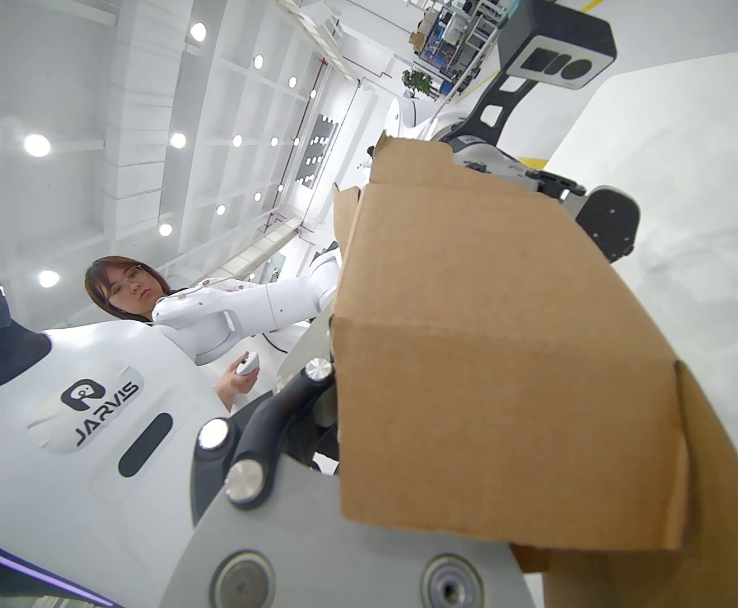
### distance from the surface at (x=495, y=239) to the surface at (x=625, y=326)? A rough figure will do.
about 4 cm

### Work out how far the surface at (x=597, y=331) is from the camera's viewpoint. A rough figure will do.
about 6 cm

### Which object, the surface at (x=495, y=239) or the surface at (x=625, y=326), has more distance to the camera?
the surface at (x=495, y=239)

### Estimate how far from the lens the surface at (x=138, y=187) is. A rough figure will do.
about 388 cm

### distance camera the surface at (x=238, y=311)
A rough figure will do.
about 50 cm

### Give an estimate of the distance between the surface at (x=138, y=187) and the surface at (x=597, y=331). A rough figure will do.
about 536 cm

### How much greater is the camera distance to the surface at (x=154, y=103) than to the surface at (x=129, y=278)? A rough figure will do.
about 261 cm

